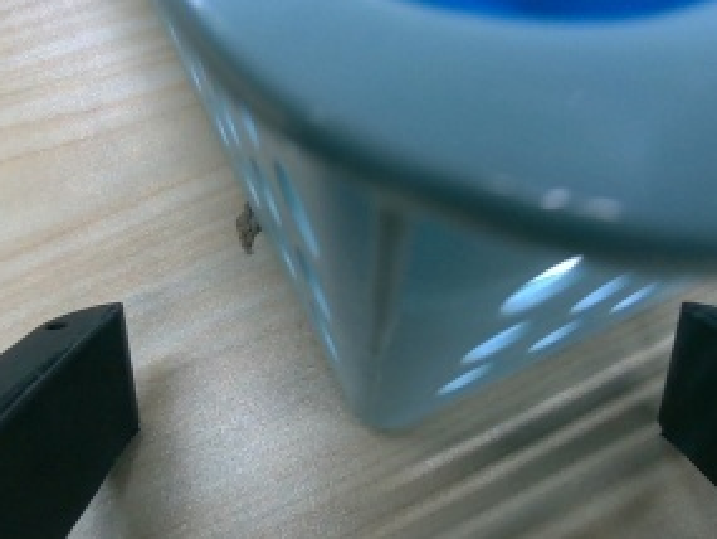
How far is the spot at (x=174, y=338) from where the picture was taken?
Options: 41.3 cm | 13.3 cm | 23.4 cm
13.3 cm
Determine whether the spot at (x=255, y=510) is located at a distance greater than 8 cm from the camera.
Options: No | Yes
Yes
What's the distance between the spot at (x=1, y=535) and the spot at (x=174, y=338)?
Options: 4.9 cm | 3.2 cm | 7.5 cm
7.5 cm
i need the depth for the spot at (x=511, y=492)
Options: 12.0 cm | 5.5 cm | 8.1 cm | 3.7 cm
12.0 cm
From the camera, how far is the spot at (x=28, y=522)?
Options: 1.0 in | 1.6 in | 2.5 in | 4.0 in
2.5 in
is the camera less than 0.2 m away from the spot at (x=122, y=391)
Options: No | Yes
Yes
